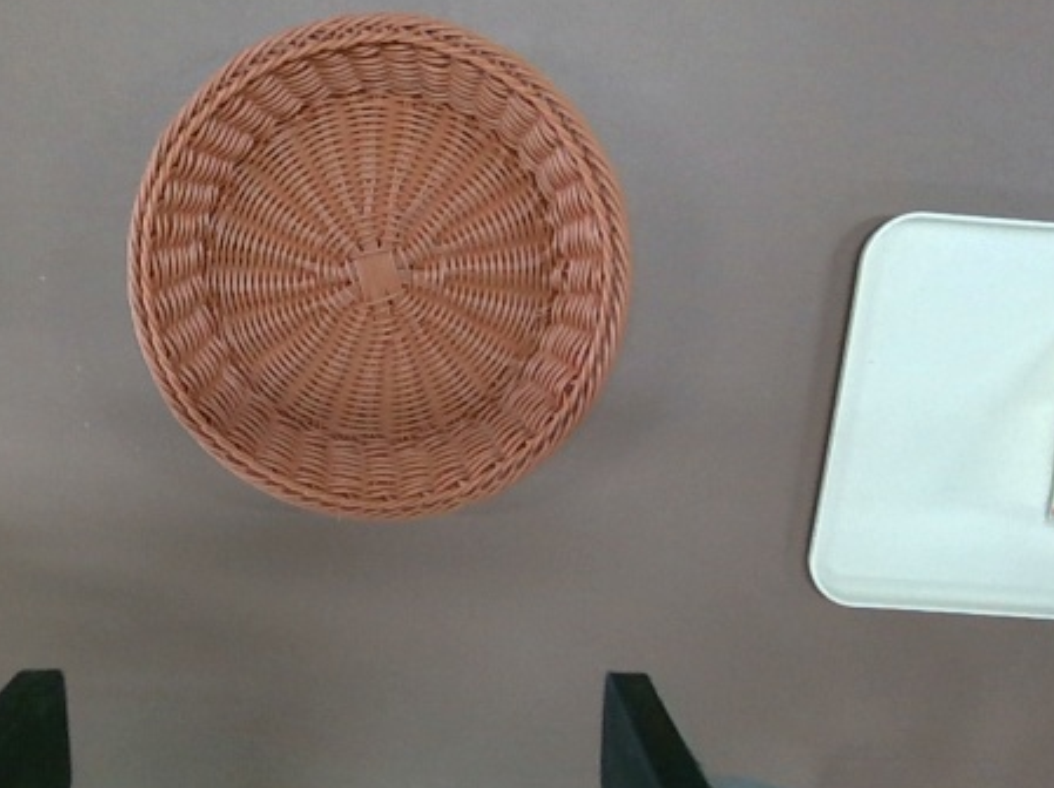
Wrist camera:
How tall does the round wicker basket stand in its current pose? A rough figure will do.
about 59mm
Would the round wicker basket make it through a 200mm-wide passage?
no
